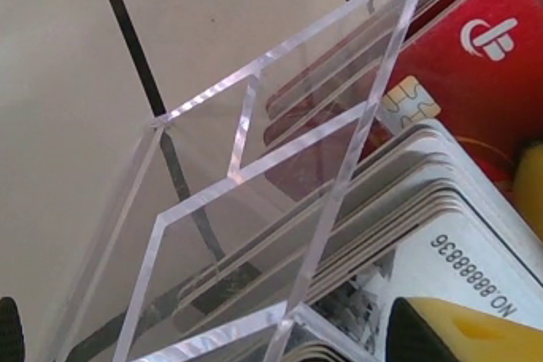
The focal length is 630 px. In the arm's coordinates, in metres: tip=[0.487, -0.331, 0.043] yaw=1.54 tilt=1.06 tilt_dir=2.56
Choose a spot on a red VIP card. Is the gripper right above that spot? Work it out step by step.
Red VIP card: at (497, 65)
Spot straight below the gripper: (201, 329)
Offset right in the picture ≈ 0.036 m
Offset up in the picture ≈ 0.042 m
Picture right, in the arm's axes = (cos(yaw), sin(yaw)) = (cos(1.54), sin(1.54)) = (0.031, 1.000)
Picture up, in the arm's axes = (-sin(yaw), cos(yaw)) = (-1.000, 0.031)
Move = offset right × picture right + offset up × picture up = 0.036 × (0.031, 1.000) + 0.042 × (-1.000, 0.031) = (-0.041, 0.037) m
Target = tip + move = (0.487, -0.331) + (-0.041, 0.037) = (0.446, -0.294) m
Length of the move = √((-0.041)² + 0.037²) = 0.055 m
Lined up (within 0.02 m)? 0.055 ≥ 0.02, so no
